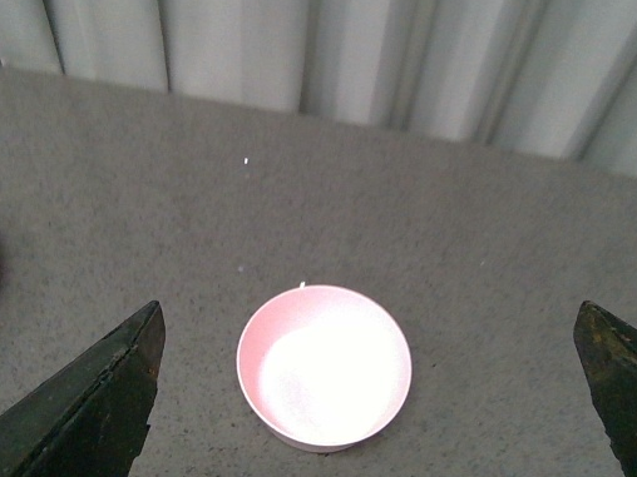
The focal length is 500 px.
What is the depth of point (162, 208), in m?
0.506
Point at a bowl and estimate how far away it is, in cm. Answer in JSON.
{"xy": [324, 359], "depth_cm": 39.3}
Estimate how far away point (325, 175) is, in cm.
56.9
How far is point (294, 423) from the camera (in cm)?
35.3
